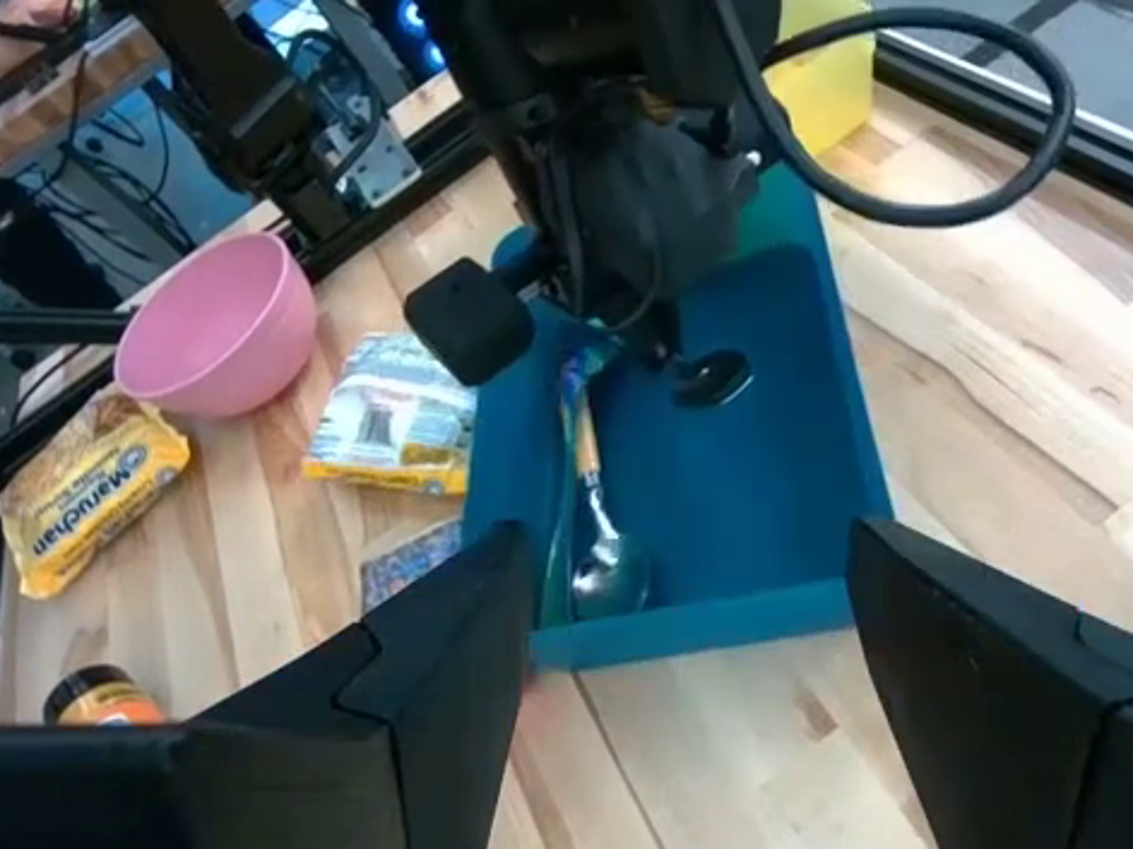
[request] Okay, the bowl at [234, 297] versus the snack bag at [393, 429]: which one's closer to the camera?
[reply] The snack bag is nearer.
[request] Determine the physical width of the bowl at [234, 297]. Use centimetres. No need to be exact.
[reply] I'd put it at 13 cm.
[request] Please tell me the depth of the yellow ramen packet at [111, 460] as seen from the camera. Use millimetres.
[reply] About 551 mm.
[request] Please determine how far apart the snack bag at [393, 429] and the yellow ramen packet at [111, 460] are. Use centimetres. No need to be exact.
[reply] 25 cm or so.
